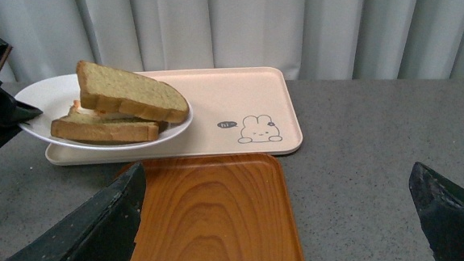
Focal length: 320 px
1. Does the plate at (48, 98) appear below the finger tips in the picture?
No
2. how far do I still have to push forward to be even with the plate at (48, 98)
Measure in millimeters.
Around 299 mm
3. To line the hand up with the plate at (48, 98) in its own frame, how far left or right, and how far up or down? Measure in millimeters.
Left by 277 mm, then down by 149 mm
